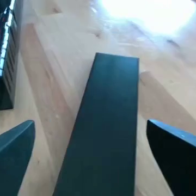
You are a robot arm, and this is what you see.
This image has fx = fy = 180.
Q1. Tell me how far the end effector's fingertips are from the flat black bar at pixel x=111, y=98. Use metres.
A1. 0.060 meters.

